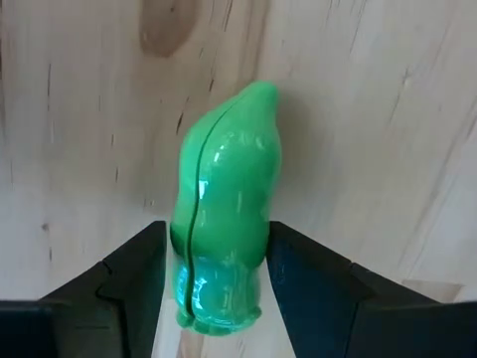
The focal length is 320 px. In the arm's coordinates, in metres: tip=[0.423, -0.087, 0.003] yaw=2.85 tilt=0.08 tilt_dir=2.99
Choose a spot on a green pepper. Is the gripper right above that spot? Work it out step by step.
Green pepper: at (223, 203)
Spot straight below the gripper: (223, 238)
Gap right in the image ≈ -0.004 m
Gap up in the image ≈ 0.022 m
Image right, in the arm's axes = (cos(yaw), sin(yaw)) = (cos(2.85), sin(2.85)) = (-0.958, 0.287)
Image up, in the arm's axes = (-sin(yaw), cos(yaw)) = (-0.287, -0.958)
Move = gap right × image right + gap up × image up = -0.004 × (-0.958, 0.287) + 0.022 × (-0.287, -0.958) = (-0.002, -0.022) m
New position = tip + move = (0.423, -0.087) + (-0.002, -0.022) = (0.421, -0.109) m
Length of the move = √((-0.002)² + (-0.022)²) = 0.022 m
Lined up (within 0.02 m)? 0.022 ≥ 0.02, so no
